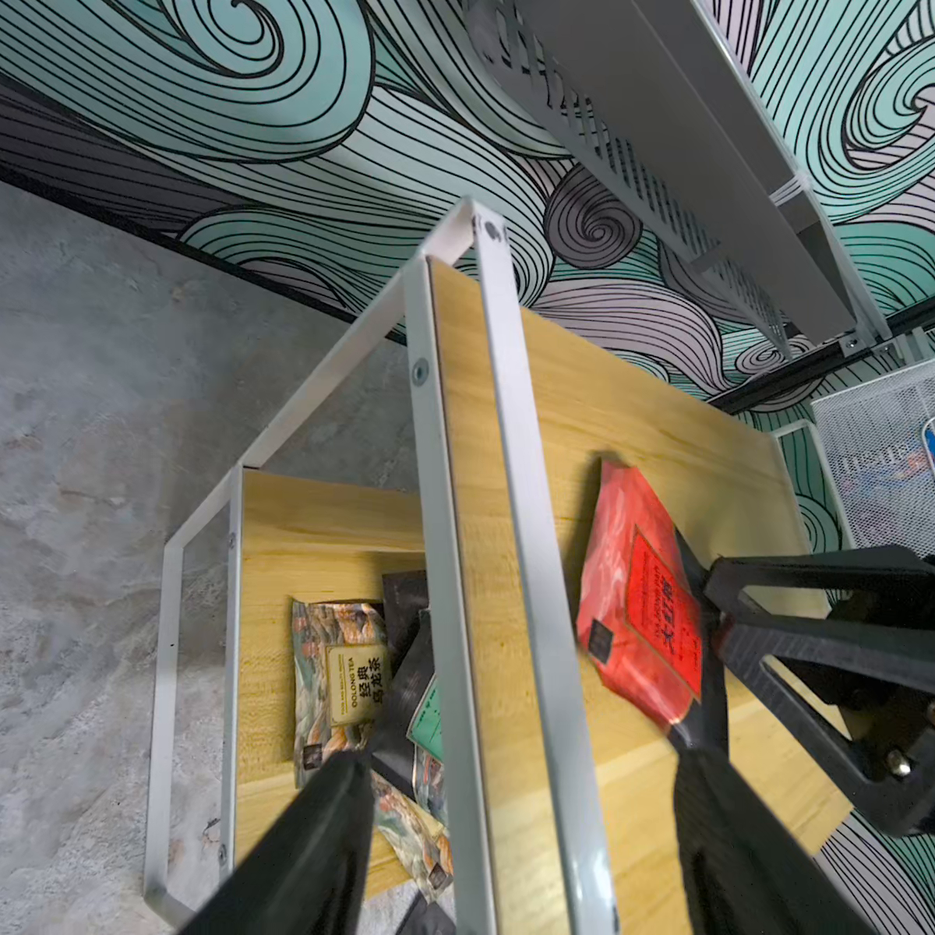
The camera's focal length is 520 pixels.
(1) Is the robot's tool lined up with the top board at pixel [636, 398], allowing 26 mm of error?
Solution: No.
(2) Depth to the top board at pixel [636, 398], please. Give it in mm. Number only.
Solution: 228
